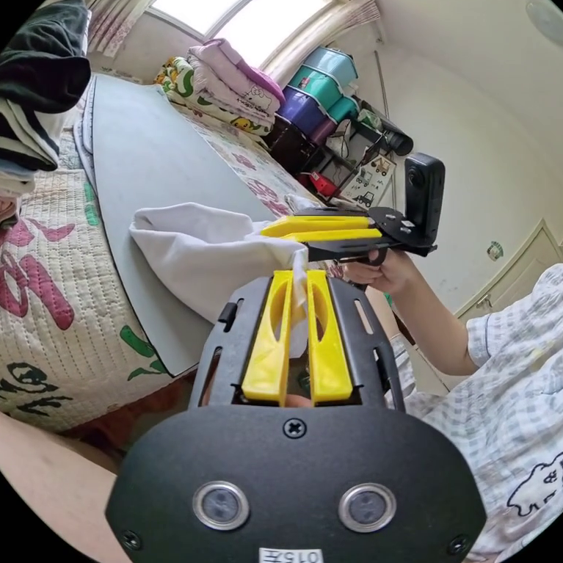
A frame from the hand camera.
Operator: Which is closer: the spot at pixel (203, 129), the spot at pixel (462, 310)?
Robot: The spot at pixel (203, 129) is closer.
Operator: i need the depth for the grey board seen at (147, 164)
In feet, please.
Robot: 1.8 ft, roughly.
Operator: Are the camera and the spot at pixel (285, 154) separated by more than 4 ft? Yes or no?
Robot: yes
